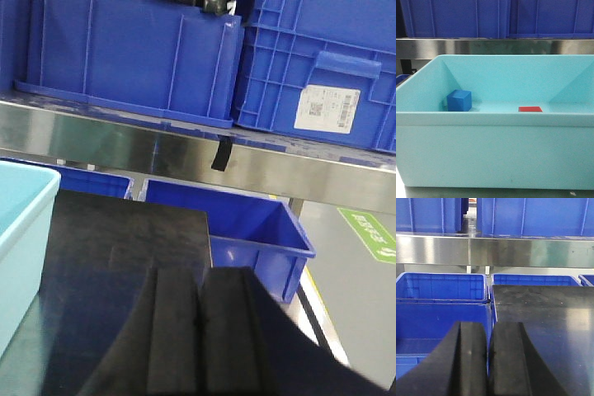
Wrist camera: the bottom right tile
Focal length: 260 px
Which sits in front relative to the camera, the dark tabletop near (554, 336) or point (535, 253)?
=> dark tabletop near (554, 336)
Say the depth of point (430, 253). I need it in millimeters. No need to be exact. Just the number.
=> 515
Between point (531, 235) and the dark tabletop near (554, 336), how far is it? I need it in millimeters. No need to be exact. Just the number.
=> 259
ok so point (531, 235) and point (554, 366), which one is further away from the camera in this shot
=> point (531, 235)
I want to know how far point (473, 246) is from the camera. I need it in millimeters. No need to be exact. Just the number.
=> 515
What's the z-distance of point (429, 215) from the camera? I need it in millimeters. No need to be exact. Just the number.
=> 542
At what distance from the camera does point (582, 260) appear? I need it in millimeters. No need to be exact. Just the number.
=> 541
